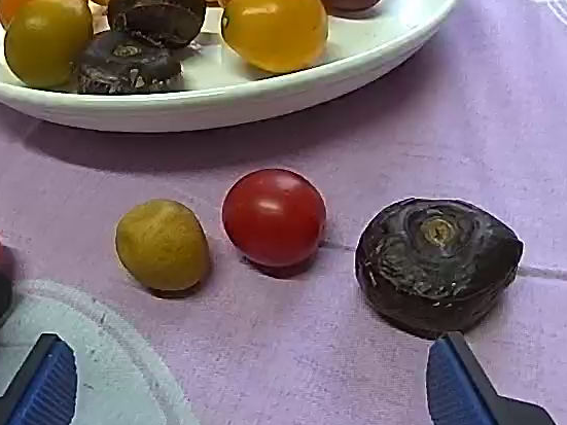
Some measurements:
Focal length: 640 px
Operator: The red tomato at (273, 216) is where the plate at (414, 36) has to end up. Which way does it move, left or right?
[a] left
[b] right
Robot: a
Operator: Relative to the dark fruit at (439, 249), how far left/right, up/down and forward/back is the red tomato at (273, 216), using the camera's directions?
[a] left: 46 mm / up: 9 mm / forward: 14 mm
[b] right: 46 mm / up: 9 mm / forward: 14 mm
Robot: a
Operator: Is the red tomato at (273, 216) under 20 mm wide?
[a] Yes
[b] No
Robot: b
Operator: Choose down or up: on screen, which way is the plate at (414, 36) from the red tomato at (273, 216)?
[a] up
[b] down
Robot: a
